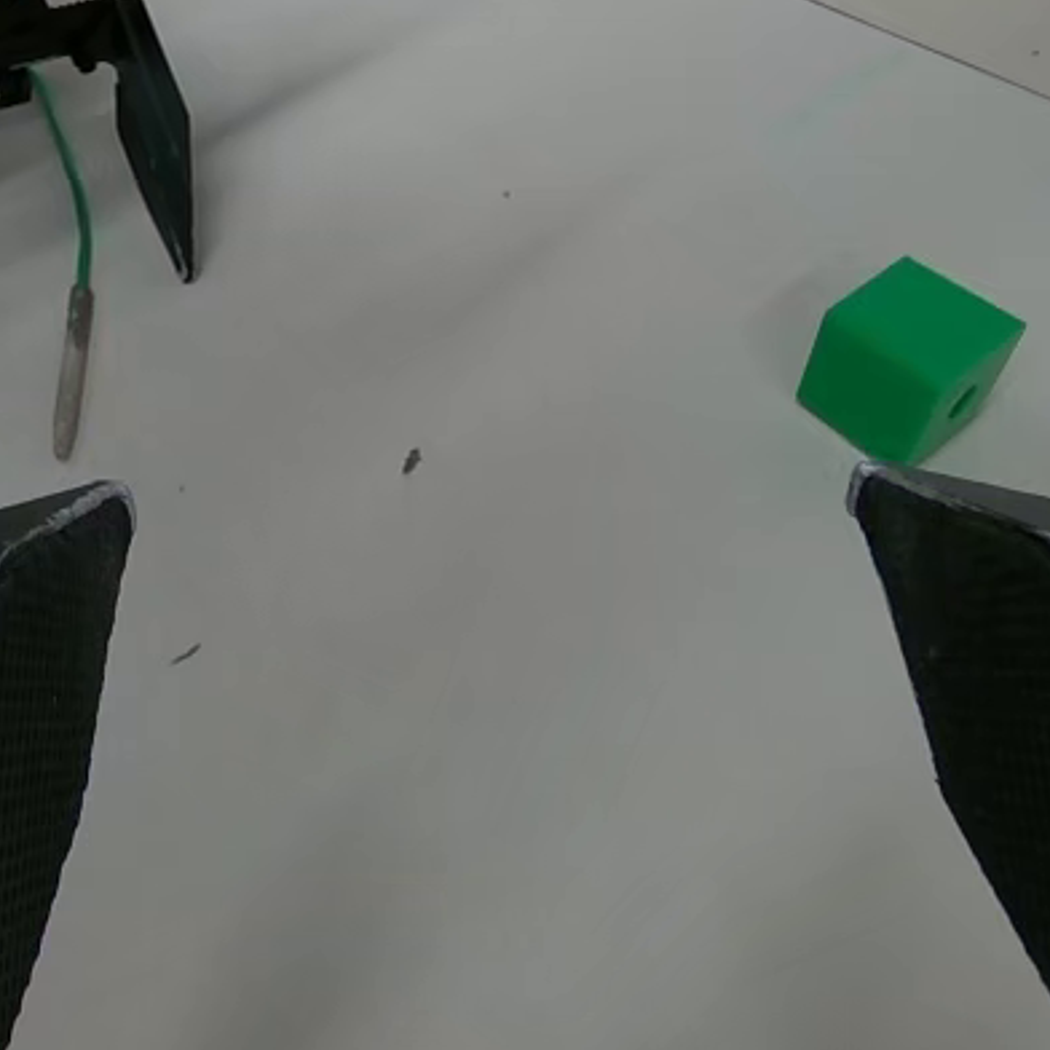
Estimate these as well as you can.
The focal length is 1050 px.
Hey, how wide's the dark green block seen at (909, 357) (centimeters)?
About 4.0 cm.
